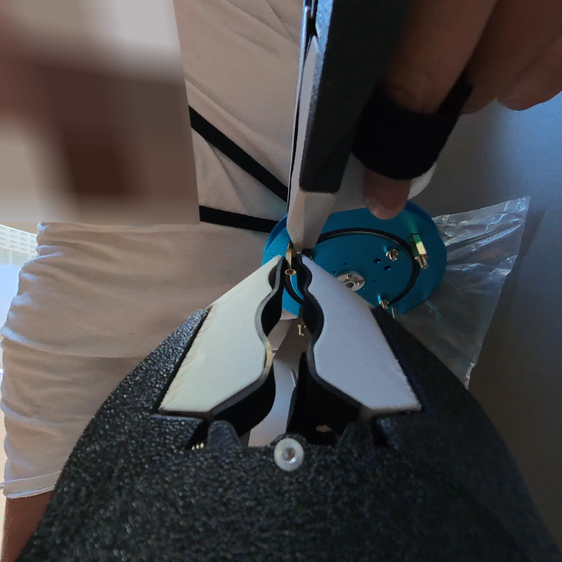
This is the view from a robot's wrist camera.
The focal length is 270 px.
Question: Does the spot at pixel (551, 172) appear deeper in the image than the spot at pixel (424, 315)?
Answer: No.

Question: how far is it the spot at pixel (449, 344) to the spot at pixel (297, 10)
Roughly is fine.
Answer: 0.35 meters.

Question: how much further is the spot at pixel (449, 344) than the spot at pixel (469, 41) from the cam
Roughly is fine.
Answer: 0.11 meters.

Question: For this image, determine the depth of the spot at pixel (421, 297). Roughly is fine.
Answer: 0.18 meters.

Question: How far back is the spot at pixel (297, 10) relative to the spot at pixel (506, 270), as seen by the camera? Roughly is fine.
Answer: 0.13 meters.

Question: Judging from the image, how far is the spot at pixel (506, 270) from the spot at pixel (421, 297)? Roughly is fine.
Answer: 0.05 meters.

